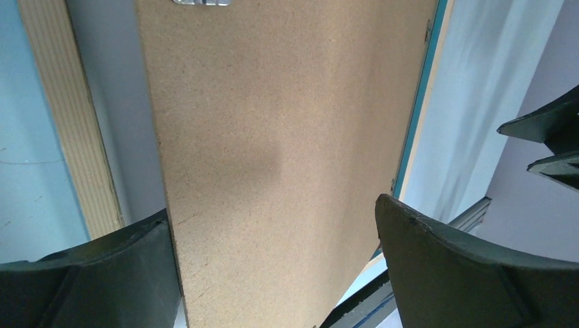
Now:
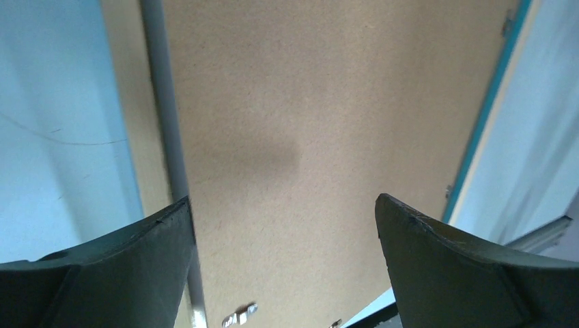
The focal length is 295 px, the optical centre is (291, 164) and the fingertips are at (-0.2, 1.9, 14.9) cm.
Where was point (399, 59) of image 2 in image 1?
[355, 69]
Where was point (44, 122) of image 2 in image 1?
out of view
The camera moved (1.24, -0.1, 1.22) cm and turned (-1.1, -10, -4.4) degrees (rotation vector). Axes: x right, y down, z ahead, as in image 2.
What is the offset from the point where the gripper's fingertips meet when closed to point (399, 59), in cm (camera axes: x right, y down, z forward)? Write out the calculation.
Same point in image 1: (355, 69)
Lens distortion: too large to triangulate
Estimated depth ≈ 22.3 cm
Right of the camera = (x − centre x) × depth ÷ focal length = (399 − 291) × 22.3 ÷ 295 = 8.2 cm
Down from the camera = (y − centre y) × depth ÷ focal length = (59 − 164) × 22.3 ÷ 295 = -7.9 cm
From the fingertips = (right, down, depth) − fingertips = (8.2, -7.9, 22.3) − (-0.2, 1.9, 14.9) = (8.4, -9.8, 7.4) cm
Between the fingers? no
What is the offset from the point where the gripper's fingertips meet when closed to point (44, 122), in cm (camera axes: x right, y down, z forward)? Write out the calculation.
Same point in image 1: out of view, so can't triangulate
Estimated depth ≈ 14.2 cm
Right of the camera ≈ -12.1 cm
Down from the camera ≈ -2.0 cm
From the fingertips = (right, down, depth) − fingertips = (-12.1, -2.0, 14.2) − (-0.2, 1.9, 14.9) = (-11.9, -3.9, -0.7) cm
Between the fingers? no
